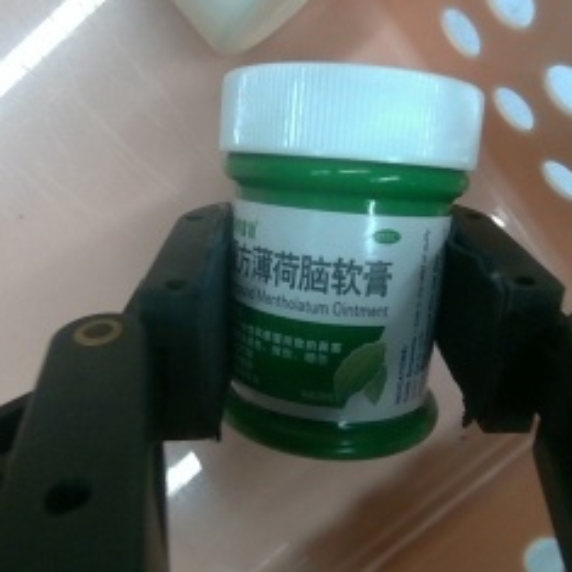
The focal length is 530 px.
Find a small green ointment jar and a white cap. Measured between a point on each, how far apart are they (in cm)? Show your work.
Small green ointment jar: pixel (349, 139), depth ≈ 7.7 cm
White cap: pixel (322, 110), depth ≈ 7.7 cm
Offset in the image plane ≈ 0.6 cm
Depth offset = 7.7 − 7.7 = 0.0 cm
Straight-line distance = √(offset in the image plane² + depth offset²) = √(0.6² + 0.0²) = 0.6 cm
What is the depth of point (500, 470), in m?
0.121
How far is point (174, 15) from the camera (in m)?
0.097
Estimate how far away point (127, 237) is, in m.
0.104
